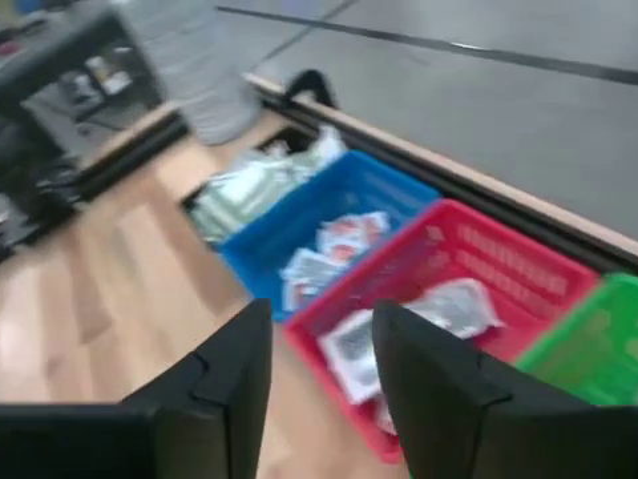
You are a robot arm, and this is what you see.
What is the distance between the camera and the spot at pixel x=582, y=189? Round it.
Its depth is about 56 in.
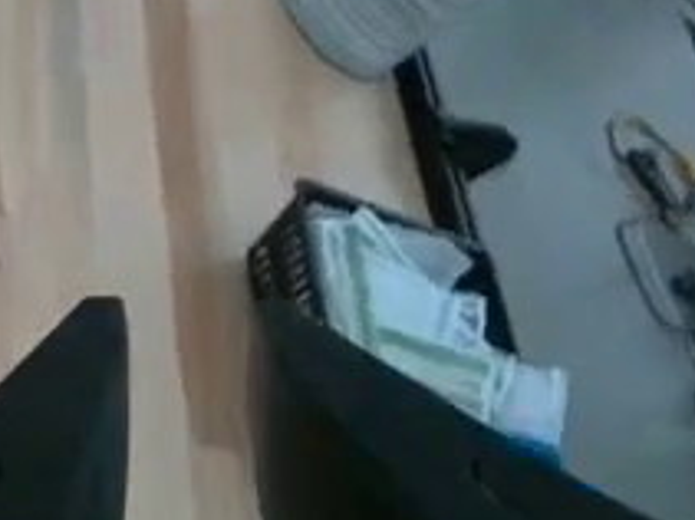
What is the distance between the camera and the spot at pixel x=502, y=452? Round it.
Its depth is about 3 in.
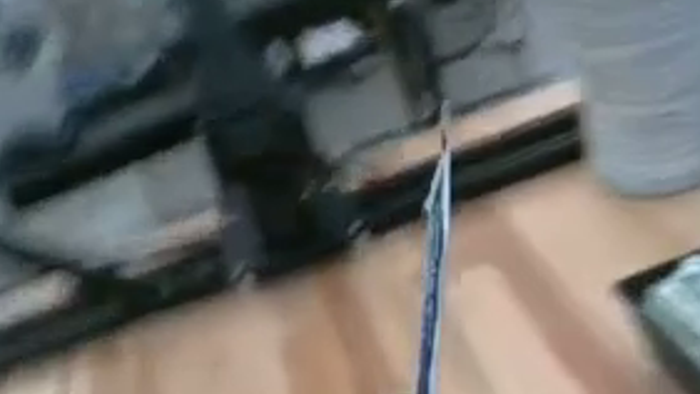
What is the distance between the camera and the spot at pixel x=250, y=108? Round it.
Its depth is about 26 in.
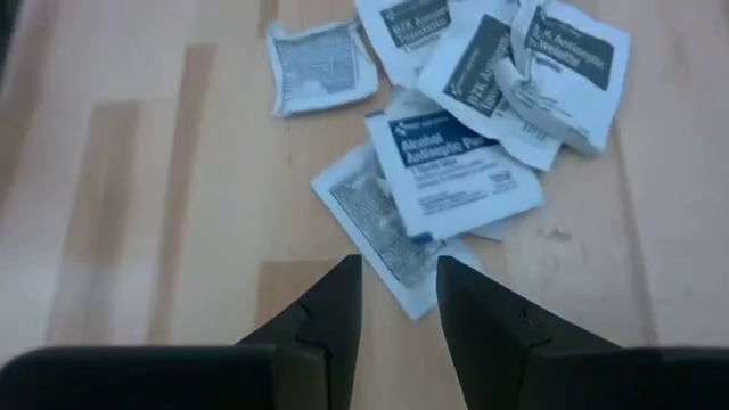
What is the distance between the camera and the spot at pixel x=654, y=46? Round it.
Its depth is about 5 in.
